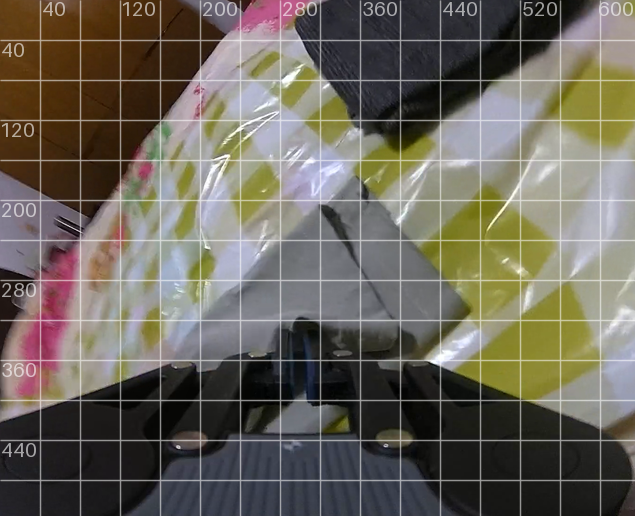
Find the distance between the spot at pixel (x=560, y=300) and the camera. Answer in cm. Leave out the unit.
12.2
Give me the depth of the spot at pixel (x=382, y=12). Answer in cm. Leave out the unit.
23.5
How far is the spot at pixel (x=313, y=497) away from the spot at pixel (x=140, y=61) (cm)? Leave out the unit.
242.5
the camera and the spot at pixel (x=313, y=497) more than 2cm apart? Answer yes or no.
yes
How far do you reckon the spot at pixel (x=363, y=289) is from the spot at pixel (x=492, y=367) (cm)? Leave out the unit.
7.1
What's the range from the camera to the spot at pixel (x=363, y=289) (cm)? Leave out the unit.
16.4
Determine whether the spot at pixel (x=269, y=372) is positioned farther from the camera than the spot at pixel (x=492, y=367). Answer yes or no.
no
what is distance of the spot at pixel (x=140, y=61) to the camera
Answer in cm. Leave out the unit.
176.6
